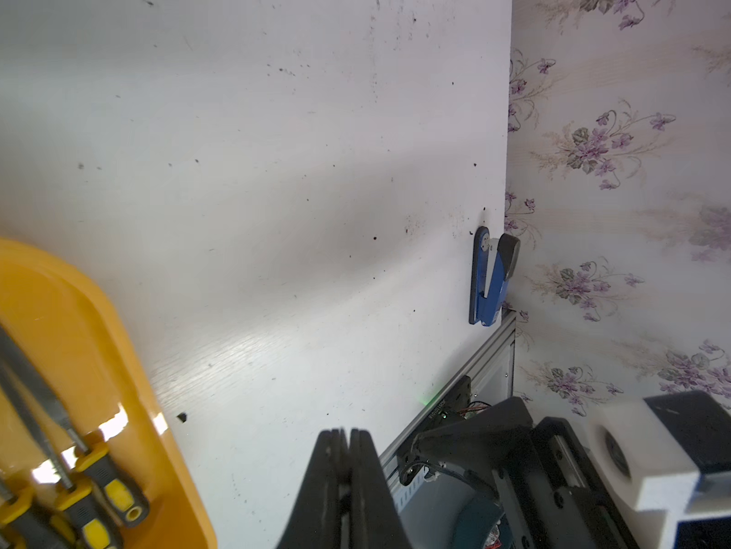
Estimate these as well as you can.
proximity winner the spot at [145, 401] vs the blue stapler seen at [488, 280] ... The spot at [145, 401]
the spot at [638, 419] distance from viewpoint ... 147 millimeters
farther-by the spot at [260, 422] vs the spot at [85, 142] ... 118 millimeters
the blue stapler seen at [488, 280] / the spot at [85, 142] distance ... 515 millimeters
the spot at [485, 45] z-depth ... 432 millimeters
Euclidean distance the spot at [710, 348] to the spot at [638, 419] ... 564 millimeters
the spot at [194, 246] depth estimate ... 212 millimeters
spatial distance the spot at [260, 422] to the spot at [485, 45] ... 522 millimeters
